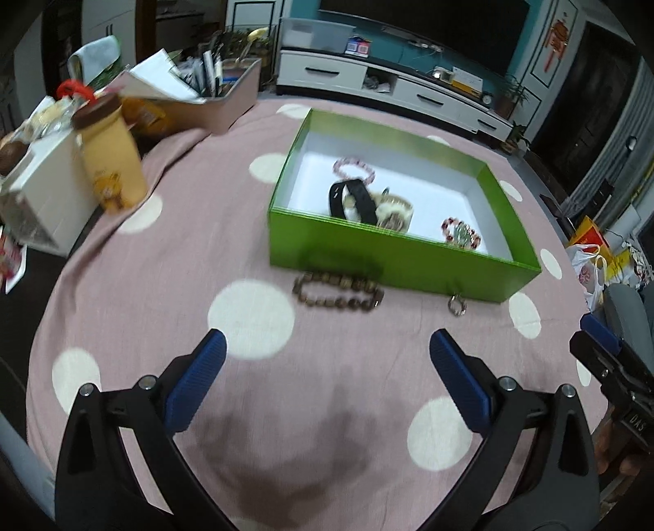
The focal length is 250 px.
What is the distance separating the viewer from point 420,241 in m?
0.179

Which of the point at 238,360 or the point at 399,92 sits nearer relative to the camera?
the point at 238,360

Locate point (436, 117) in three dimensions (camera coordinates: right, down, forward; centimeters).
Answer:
(88.4, -114.3, 164.8)

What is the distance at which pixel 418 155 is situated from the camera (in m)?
0.325

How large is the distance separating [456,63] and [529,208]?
1957 millimetres

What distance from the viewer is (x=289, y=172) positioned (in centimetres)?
23.0

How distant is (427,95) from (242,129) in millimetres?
1776

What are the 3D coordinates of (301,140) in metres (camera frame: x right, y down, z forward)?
(-0.029, -0.133, 0.260)

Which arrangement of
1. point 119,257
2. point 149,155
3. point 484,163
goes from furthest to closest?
point 484,163 → point 149,155 → point 119,257

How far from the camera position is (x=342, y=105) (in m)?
0.474

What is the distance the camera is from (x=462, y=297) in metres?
0.244

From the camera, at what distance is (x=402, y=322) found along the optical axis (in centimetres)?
21.8

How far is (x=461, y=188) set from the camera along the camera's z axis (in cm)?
36.0

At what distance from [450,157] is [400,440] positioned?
359 mm

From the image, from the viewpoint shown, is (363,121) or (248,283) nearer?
(248,283)

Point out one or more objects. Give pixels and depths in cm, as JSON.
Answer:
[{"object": "green cardboard box", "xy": [380, 257], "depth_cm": 20.0}, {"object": "pink dotted counter", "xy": [204, 229], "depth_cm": 23.9}]

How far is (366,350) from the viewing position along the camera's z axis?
0.198 m

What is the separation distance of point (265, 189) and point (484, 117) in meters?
2.217
